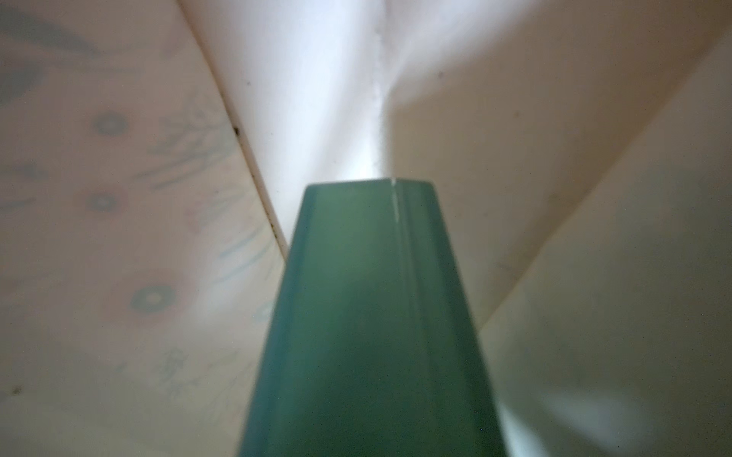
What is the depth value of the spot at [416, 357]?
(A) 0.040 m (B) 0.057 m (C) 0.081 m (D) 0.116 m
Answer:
A
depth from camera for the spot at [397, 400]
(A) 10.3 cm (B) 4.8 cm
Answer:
B
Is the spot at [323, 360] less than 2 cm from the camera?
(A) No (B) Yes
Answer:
A
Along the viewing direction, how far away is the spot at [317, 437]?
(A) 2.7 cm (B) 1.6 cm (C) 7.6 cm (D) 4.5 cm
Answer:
D
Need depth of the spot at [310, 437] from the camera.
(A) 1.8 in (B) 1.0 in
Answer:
A
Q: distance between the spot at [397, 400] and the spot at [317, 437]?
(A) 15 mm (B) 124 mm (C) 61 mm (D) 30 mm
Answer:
A
